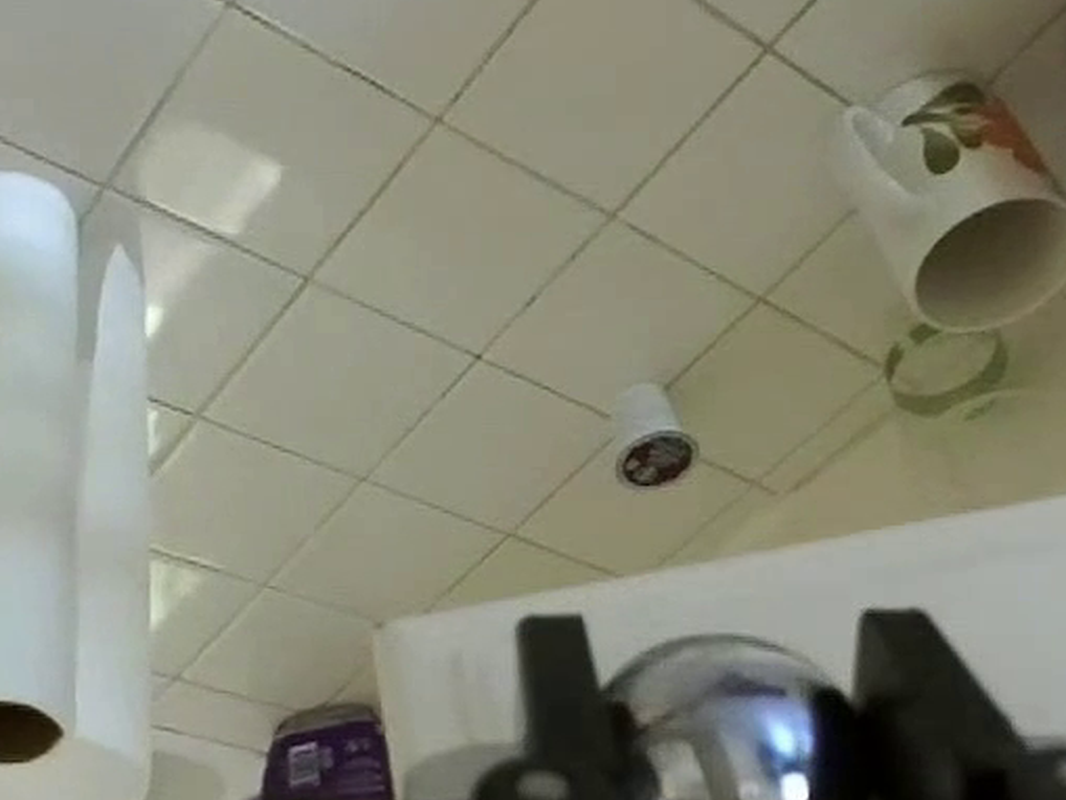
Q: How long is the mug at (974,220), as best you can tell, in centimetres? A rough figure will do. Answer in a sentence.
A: Taking its longest dimension, the mug at (974,220) measures about 12 cm.
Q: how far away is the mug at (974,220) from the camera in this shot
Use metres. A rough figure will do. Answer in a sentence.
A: Relative to the camera, the mug at (974,220) sits at a depth of 0.73 m.
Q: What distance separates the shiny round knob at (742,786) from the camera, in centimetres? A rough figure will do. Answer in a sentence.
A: The shiny round knob at (742,786) is at a depth of 16 cm.
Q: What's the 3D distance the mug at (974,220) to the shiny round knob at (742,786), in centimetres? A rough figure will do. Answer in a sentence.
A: The actual distance between the mug at (974,220) and the shiny round knob at (742,786) is close to 63 cm.
